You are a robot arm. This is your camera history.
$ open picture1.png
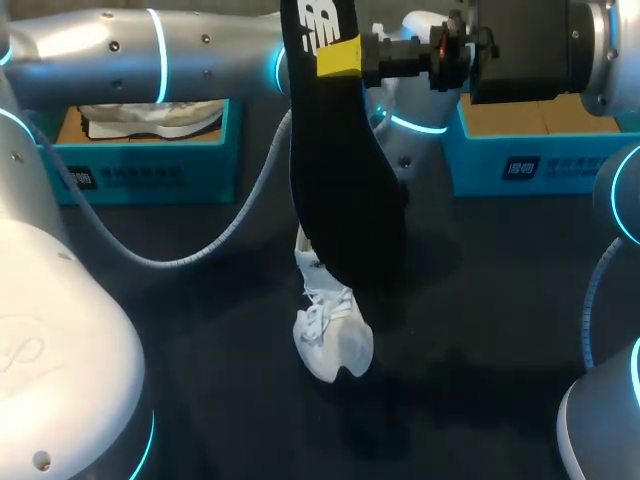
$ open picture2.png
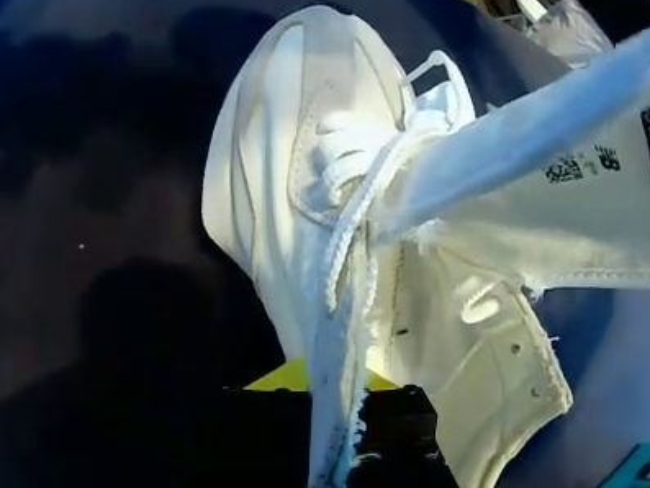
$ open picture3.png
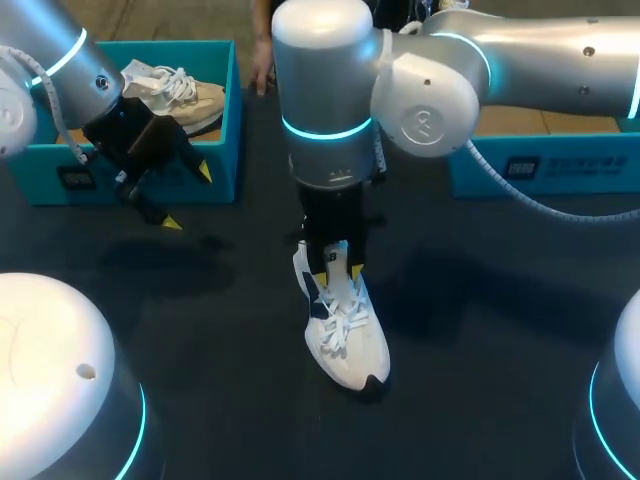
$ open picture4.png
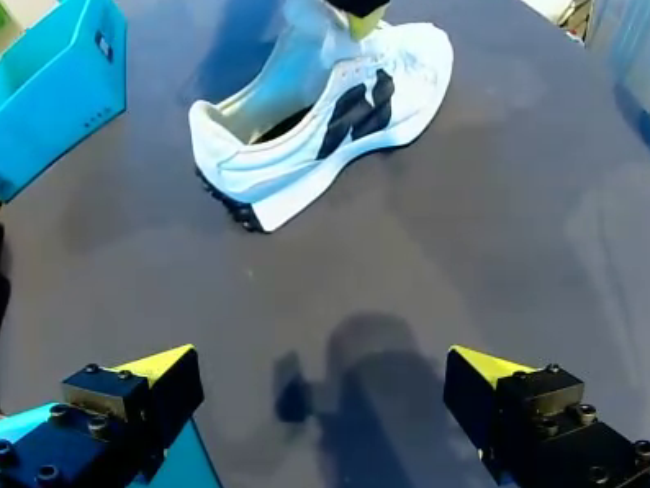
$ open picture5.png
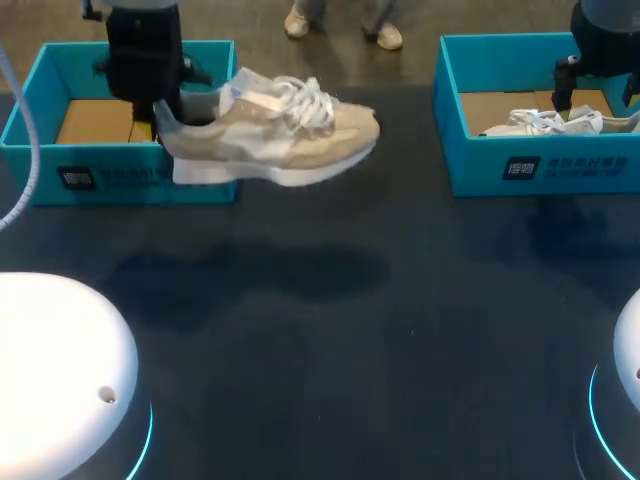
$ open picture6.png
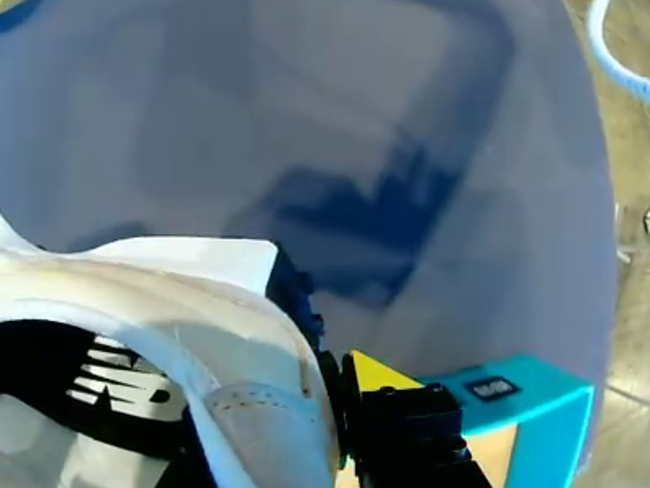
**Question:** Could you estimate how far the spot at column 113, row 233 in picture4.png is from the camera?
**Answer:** About 339 mm

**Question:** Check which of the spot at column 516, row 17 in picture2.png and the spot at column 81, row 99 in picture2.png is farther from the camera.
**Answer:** The spot at column 516, row 17 in picture2.png

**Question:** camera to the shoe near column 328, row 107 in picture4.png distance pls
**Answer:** About 241 mm

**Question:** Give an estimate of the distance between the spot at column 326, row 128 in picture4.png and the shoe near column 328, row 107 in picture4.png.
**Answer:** About 17 mm

